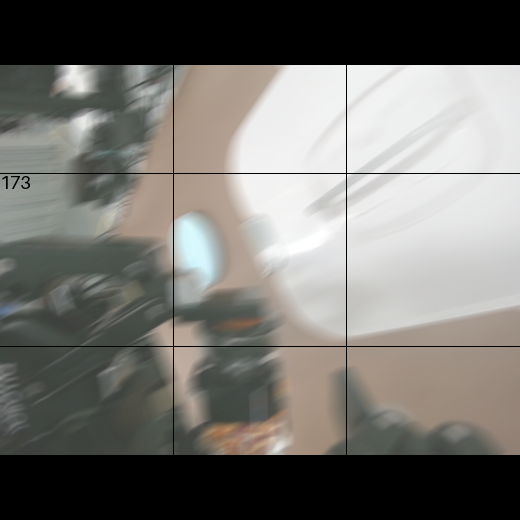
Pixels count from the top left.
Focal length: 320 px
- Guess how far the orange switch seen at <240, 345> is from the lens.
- 181 mm
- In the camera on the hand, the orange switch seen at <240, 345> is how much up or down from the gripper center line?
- up: 9 mm
